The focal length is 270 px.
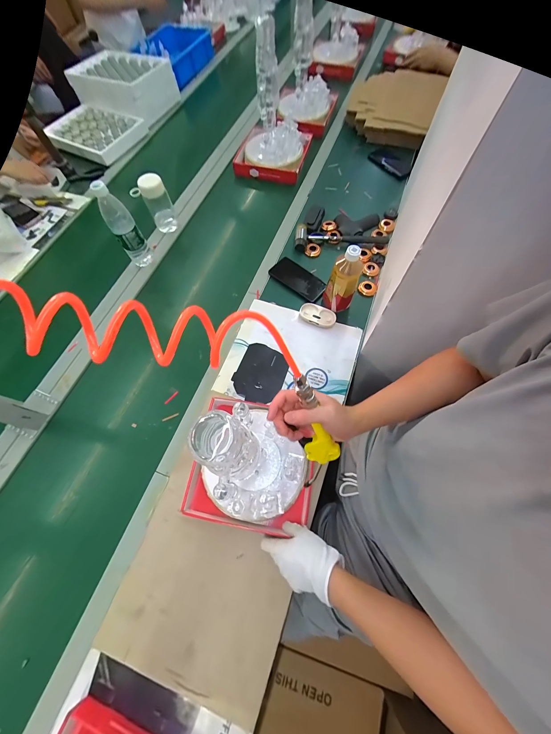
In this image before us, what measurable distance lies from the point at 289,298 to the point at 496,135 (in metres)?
0.538

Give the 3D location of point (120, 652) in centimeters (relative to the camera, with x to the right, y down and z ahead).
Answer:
(-26.5, 49.0, 46.4)

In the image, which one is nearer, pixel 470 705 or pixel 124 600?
pixel 470 705

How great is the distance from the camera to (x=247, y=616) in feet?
1.597

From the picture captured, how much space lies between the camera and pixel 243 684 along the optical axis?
1.474 ft

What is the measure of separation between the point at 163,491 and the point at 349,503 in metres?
0.378

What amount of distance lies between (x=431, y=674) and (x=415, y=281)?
0.517 m

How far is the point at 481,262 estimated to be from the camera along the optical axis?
0.402 metres

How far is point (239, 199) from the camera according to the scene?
3.338ft

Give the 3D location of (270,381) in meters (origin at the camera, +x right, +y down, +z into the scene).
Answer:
(-0.012, 0.036, 0.653)

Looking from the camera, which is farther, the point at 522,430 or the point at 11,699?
the point at 11,699

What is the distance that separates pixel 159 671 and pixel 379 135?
159.7 centimetres

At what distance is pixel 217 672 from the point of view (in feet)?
1.492

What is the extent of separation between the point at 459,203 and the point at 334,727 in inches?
45.45

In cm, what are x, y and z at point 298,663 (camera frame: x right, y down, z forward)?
(6.2, 80.3, 73.2)

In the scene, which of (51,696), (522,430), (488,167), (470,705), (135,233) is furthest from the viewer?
(135,233)

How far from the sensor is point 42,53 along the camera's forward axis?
4.706ft

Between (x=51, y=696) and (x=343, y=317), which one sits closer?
(x=51, y=696)

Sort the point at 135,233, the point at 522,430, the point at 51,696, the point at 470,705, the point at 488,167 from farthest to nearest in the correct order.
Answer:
the point at 135,233
the point at 51,696
the point at 470,705
the point at 488,167
the point at 522,430

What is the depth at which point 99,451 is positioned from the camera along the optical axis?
0.608 meters

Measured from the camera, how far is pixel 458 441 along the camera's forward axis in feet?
0.946

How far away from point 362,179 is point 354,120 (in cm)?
34.1

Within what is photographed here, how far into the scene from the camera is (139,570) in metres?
0.516
